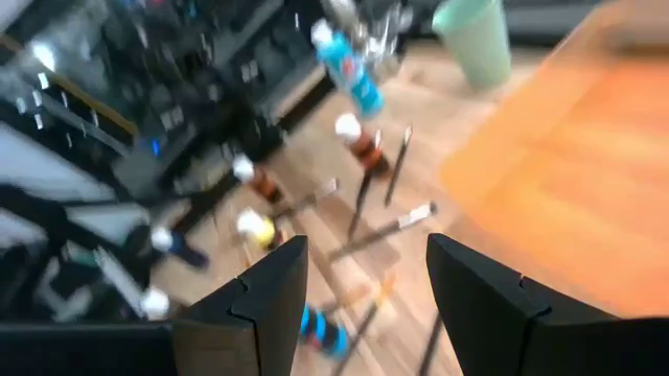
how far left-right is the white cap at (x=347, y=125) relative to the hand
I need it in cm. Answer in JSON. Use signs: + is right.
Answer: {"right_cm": -0.4}
